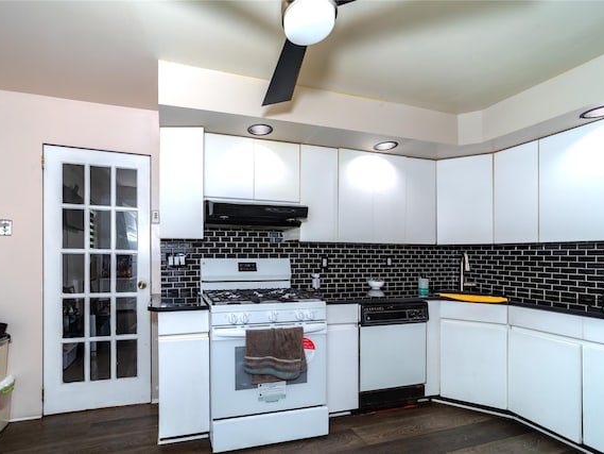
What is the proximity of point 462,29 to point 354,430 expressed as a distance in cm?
261

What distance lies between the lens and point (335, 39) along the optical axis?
2.01 meters

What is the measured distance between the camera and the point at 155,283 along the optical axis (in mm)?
3168

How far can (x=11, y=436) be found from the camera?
2.56 metres

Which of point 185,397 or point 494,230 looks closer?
point 185,397

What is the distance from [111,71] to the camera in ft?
8.09

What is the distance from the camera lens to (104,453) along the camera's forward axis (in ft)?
7.73

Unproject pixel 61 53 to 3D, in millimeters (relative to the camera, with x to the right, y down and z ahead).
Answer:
(-1421, -1021, 2242)

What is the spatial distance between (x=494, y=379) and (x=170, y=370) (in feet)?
7.79

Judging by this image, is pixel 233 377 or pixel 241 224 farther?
pixel 241 224

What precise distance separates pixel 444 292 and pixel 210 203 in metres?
2.16

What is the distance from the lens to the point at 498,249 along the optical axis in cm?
345

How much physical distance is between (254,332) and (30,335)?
69.1 inches

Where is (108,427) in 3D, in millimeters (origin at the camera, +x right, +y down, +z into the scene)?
(-1366, 1420, 2680)

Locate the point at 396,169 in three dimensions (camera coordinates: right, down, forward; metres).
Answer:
(0.85, -0.52, 3.35)

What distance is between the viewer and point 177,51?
7.17 feet

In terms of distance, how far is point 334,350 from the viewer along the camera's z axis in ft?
9.25

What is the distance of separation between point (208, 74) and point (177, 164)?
2.21 feet

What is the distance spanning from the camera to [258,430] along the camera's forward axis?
2455 mm

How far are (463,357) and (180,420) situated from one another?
2173mm

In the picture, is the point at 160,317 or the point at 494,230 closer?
the point at 160,317
